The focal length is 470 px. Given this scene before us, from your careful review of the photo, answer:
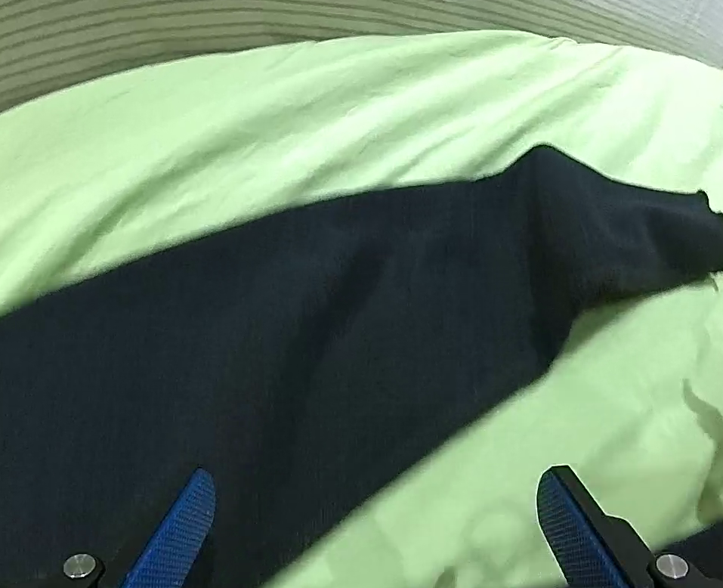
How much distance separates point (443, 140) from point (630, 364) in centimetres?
17.7

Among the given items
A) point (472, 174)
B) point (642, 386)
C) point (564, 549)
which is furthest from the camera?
point (472, 174)

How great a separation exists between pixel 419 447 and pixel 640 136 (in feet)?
1.173

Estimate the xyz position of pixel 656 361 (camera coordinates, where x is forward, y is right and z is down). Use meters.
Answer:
(0.224, 0.168, 0.035)

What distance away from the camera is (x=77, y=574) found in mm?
62

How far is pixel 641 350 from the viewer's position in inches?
8.93

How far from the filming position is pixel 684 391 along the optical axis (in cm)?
21.6

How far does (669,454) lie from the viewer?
196 mm

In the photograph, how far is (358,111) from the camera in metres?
0.274

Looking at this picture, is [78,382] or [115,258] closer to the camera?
[78,382]

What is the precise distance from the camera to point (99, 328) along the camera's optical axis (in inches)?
7.40

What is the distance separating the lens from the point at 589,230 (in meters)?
0.236

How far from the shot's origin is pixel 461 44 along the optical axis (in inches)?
13.50

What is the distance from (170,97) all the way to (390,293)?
197 millimetres

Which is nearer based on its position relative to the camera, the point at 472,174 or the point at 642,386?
the point at 642,386

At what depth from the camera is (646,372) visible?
0.220 meters

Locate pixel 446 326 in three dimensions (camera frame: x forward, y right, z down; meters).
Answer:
(0.224, 0.042, 0.015)

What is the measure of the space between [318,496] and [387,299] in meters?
0.101

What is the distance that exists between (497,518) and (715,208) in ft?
1.179

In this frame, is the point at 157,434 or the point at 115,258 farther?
the point at 115,258

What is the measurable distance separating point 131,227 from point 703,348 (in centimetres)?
34.5

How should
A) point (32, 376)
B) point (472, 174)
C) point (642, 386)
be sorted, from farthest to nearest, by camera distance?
point (472, 174) > point (642, 386) > point (32, 376)

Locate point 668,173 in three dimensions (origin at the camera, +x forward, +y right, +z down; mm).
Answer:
(343, 274, -116)
